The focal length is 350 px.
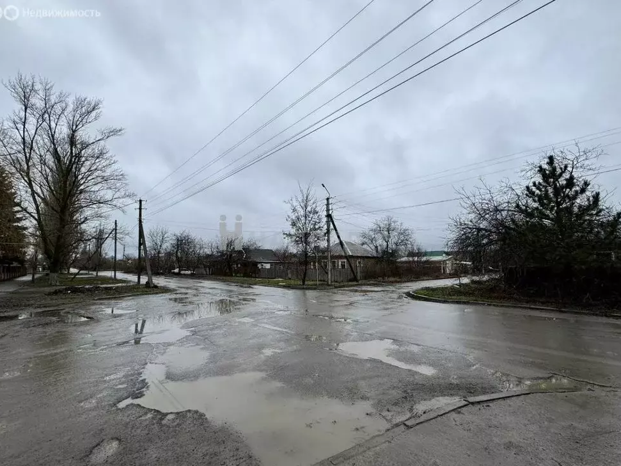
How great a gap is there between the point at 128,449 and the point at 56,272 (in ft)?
112

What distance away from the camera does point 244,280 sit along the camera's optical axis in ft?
128

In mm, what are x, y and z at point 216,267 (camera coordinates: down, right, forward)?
(5759, -15402, 57737)

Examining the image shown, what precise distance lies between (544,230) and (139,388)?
17.5 metres

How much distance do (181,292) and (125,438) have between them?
2062 centimetres

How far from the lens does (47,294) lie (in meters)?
21.1

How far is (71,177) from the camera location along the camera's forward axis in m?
32.1

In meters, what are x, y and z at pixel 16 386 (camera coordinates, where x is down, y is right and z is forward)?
(2.36, -4.49, 5.38)

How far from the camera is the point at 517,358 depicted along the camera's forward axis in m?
6.69

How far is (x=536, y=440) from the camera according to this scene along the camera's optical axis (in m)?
3.60

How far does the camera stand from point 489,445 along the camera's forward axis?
3.49 m

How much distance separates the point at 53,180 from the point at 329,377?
36534 millimetres

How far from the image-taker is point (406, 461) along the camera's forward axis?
322 cm

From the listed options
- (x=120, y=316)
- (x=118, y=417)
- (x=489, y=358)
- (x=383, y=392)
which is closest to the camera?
(x=118, y=417)

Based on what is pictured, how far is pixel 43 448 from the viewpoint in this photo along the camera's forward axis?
3.50 m

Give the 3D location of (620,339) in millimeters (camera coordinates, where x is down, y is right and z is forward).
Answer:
(2572, 7459, 8509)

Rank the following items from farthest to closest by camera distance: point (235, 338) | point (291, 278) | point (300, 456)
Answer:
point (291, 278), point (235, 338), point (300, 456)

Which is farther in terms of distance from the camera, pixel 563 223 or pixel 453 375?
pixel 563 223

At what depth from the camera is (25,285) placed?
32.5 m

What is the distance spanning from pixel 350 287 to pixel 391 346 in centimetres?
2101

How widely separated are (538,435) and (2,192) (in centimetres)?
2798

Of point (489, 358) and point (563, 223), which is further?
point (563, 223)

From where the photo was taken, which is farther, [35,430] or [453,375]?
[453,375]
